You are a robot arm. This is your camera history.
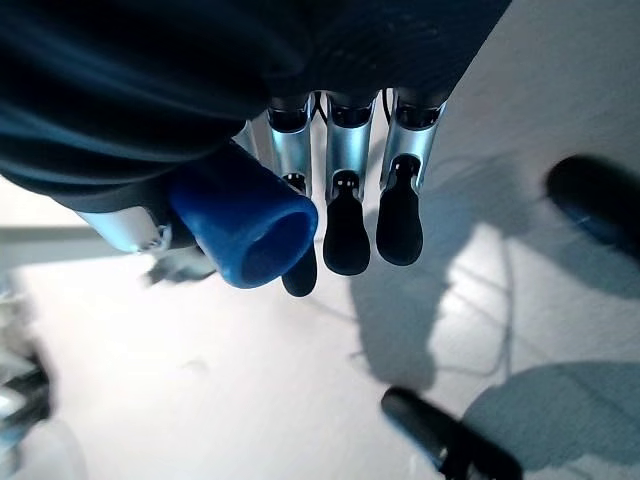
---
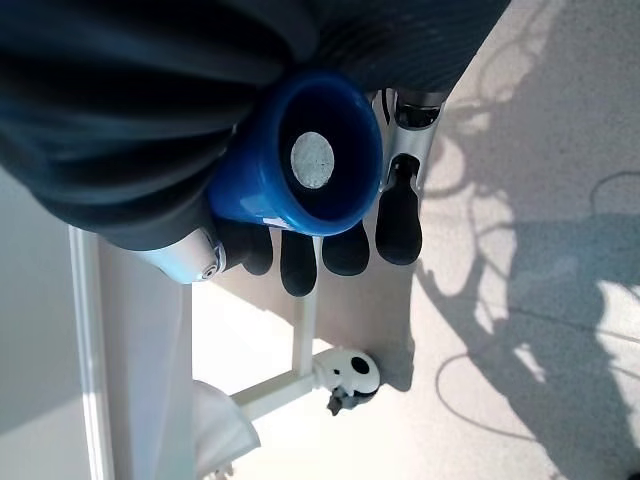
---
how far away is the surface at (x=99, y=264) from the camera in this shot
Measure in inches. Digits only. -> 7.0
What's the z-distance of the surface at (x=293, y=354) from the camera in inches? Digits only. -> 22.3
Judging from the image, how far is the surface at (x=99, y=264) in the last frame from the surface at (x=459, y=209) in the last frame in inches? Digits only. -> 18.9
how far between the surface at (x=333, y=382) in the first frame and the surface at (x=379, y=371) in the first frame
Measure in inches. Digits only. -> 3.4
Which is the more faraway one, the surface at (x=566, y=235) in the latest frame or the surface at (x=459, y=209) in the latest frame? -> surface at (x=459, y=209) in the latest frame
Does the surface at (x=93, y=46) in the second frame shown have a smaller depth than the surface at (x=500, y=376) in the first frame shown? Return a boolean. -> true
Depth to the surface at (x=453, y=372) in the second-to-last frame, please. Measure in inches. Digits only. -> 18.5
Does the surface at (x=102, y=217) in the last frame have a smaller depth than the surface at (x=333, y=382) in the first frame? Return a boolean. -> true
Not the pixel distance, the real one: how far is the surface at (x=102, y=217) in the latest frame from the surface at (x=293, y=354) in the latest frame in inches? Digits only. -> 21.2
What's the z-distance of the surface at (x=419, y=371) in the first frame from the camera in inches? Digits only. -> 19.3
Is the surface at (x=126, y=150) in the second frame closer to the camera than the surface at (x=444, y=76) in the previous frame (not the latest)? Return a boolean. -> true
